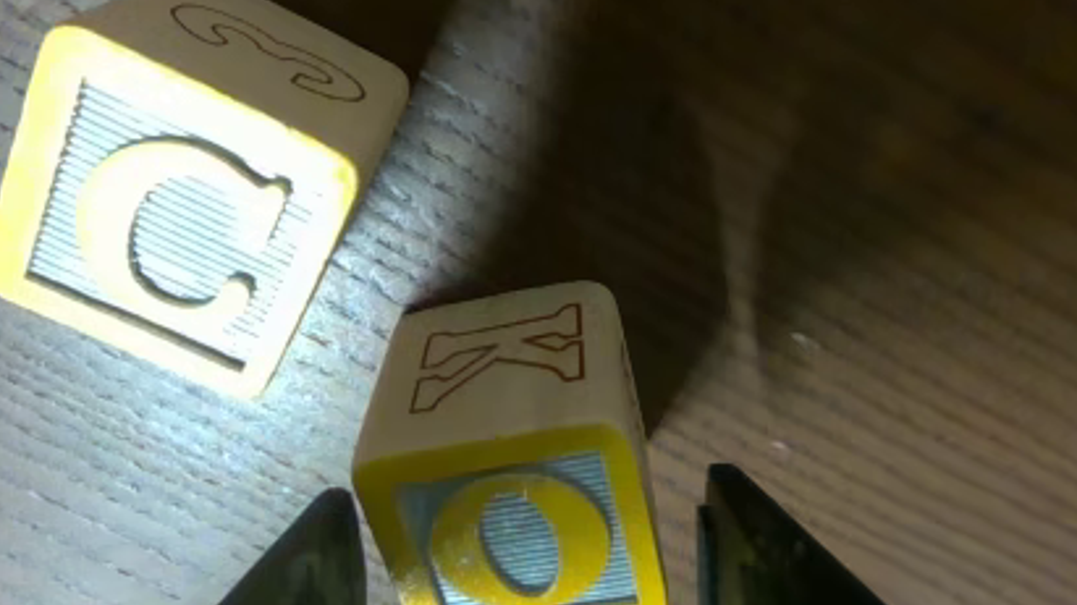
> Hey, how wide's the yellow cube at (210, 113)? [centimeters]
Approximately 2.9 centimeters
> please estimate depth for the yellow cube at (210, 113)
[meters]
Approximately 0.074 meters
